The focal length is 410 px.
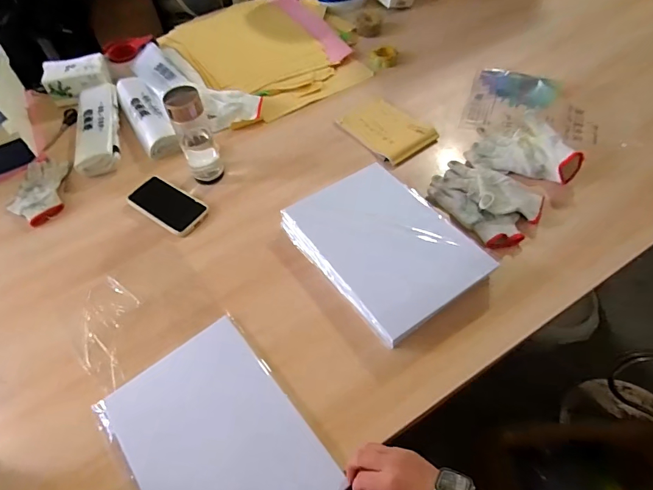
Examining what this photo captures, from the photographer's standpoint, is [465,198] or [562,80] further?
[562,80]

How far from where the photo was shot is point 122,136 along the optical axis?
2.964 feet

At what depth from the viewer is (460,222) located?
0.73 metres

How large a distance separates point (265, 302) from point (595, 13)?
1.16 metres

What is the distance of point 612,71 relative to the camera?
0.99 meters

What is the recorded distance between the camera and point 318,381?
57.8 centimetres

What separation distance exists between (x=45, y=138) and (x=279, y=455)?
0.91 meters

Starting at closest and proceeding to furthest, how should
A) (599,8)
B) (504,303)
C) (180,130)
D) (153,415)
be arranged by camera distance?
(153,415) → (504,303) → (180,130) → (599,8)

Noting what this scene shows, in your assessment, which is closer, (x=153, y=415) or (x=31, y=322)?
(x=153, y=415)

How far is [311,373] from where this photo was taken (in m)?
0.59

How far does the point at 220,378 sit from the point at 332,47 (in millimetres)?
892

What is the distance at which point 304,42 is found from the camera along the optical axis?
3.600 feet

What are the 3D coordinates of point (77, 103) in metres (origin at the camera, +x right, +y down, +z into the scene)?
(-0.625, -0.353, 0.977)

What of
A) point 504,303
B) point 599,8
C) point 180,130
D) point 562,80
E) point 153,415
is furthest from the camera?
point 599,8

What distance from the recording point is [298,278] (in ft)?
2.22

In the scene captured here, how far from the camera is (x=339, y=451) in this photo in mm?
510

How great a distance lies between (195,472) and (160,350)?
0.18 meters

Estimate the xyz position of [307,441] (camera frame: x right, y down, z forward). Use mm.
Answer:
(-26, 252, 521)

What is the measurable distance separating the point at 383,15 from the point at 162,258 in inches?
37.01

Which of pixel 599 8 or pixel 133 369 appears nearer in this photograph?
pixel 133 369

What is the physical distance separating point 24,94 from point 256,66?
1.984 ft

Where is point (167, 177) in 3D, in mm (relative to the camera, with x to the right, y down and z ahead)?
(-329, -139, 817)

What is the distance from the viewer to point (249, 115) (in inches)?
36.42
